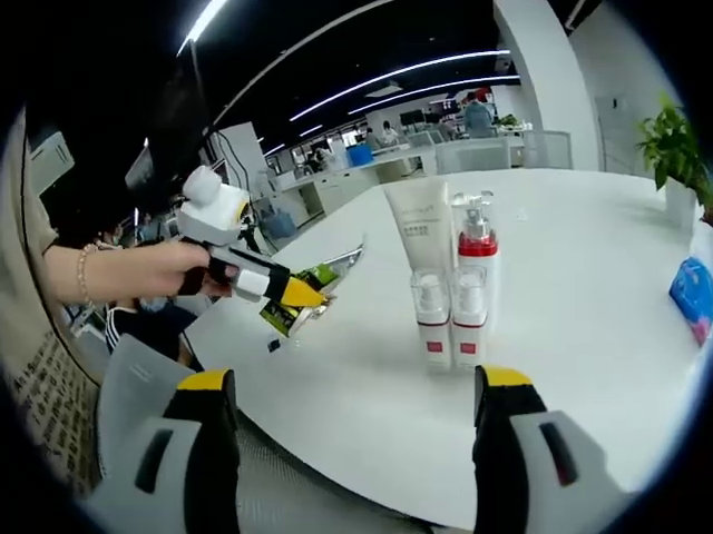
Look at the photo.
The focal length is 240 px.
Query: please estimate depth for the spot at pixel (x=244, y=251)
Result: The depth is 0.265 meters.
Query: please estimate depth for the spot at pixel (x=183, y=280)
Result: The depth is 0.204 meters.
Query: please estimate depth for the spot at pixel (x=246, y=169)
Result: The depth is 3.650 meters.
